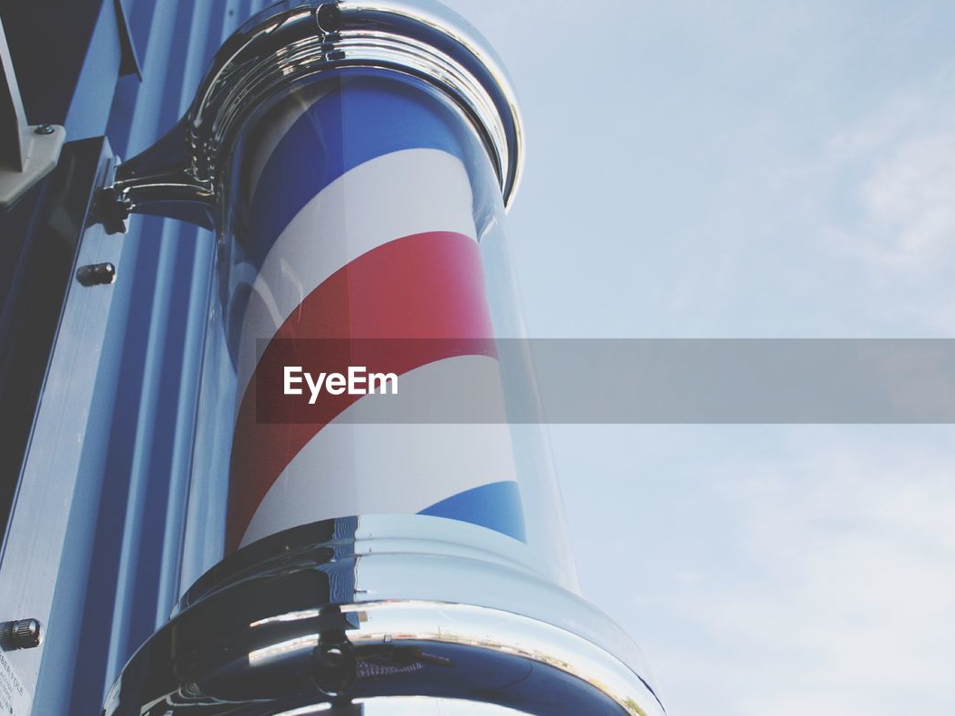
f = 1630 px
Which has more distance from the camera: the glass cylinder located at (363, 328) or the polished metal housing located at (381, 659)? Answer: Given the polished metal housing located at (381, 659) and the glass cylinder located at (363, 328), the farther one from the lens is the glass cylinder.
Would you say the spot at (468, 428) sits under 70 inches away from the camera? Return a boolean. Answer: true
Not the pixel distance, the real one: how far is the spot at (468, 428) from the glass cylinder located at (363, 328)? Answer: The distance from the spot at (468, 428) to the glass cylinder located at (363, 328) is 3 inches.
For the log: distance between the polished metal housing located at (381, 659) and the spot at (358, 365)? Answer: The estimated distance from the spot at (358, 365) to the polished metal housing located at (381, 659) is 8 inches.
distance from the spot at (383, 142) to the spot at (371, 242)? Answer: From the spot at (383, 142) to the spot at (371, 242) it is 4 inches.
What's the distance from my viewpoint to the spot at (358, 365)? Answer: The z-distance from the camera to the spot at (358, 365) is 34 inches.
Tell me if the spot at (371, 242) is beyond 70 inches from the camera. Return a boolean. Answer: false
